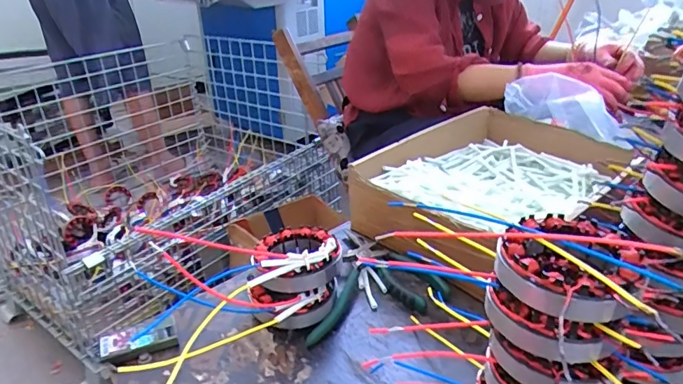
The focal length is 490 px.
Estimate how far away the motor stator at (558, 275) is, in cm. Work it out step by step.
Edge pixels: (493, 267), (630, 311)
Physical size ≈ 9.2 cm
Size in pixels = sqrt((630 - 493)^2 + (311 - 267)^2) = 144 px
Depth = focal length * physical size / size in pixels = 490 * 9.2 / 144 = 31.3 cm
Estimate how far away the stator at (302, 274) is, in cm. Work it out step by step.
Edge pixels: (251, 259), (339, 259)
Physical size ≈ 8.6 cm
Size in pixels = 339 - 251 = 88 px
Depth = focal length * physical size / size in pixels = 490 * 8.6 / 88 = 47.9 cm
